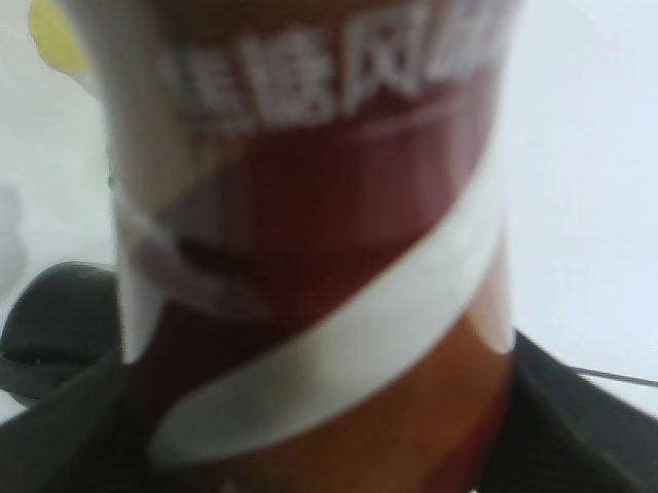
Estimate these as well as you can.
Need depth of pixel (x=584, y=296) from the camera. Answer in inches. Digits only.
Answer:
17.8
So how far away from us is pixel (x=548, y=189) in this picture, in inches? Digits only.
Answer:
17.3
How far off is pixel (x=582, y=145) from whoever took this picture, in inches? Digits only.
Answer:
16.6
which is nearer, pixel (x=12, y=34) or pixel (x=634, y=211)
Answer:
pixel (x=12, y=34)
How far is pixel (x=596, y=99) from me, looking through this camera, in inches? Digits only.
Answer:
16.1
